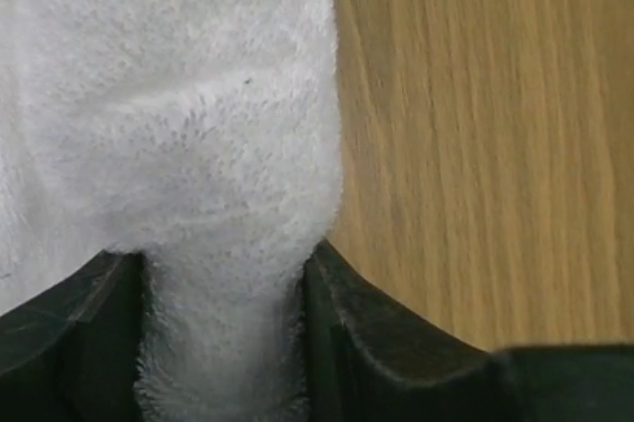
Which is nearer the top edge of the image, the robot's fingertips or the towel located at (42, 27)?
the towel located at (42, 27)
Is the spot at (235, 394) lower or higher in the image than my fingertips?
lower
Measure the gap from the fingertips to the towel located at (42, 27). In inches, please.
2.7 inches
